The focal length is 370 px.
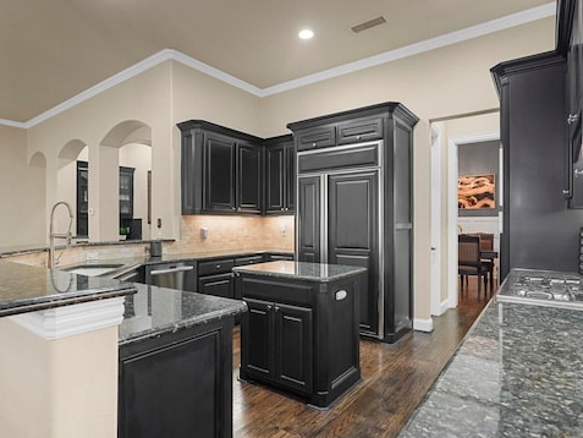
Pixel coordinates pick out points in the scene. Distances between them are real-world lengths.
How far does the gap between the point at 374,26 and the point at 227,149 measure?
7.36 ft

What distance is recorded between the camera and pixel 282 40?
4.22 metres

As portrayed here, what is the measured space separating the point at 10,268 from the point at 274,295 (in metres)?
1.71

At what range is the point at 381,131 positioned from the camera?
3847 mm

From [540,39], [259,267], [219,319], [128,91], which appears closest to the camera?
[219,319]

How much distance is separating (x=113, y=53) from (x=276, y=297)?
149 inches

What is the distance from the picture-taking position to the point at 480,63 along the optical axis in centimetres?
394

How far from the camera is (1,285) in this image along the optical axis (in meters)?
0.94

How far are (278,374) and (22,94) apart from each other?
609 cm

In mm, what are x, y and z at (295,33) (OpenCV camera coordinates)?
(36, -2057, 4066)

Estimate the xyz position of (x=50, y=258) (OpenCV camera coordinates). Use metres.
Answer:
(-1.81, 0.30, 2.72)

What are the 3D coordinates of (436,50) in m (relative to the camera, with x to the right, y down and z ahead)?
(1.65, -1.91, 4.21)

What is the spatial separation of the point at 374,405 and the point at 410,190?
2503 mm

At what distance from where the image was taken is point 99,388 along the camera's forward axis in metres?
0.94

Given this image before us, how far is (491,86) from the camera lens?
387 centimetres

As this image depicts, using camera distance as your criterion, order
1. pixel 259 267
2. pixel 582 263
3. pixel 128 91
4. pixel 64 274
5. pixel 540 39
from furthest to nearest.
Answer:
pixel 128 91 > pixel 540 39 > pixel 259 267 > pixel 582 263 > pixel 64 274

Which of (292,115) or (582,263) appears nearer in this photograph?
(582,263)

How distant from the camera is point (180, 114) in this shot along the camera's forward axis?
15.0 feet

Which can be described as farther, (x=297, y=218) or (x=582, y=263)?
(x=297, y=218)

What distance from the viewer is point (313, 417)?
2.41 m

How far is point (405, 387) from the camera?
9.41 feet

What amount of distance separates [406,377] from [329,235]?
163cm

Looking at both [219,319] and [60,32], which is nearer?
[219,319]
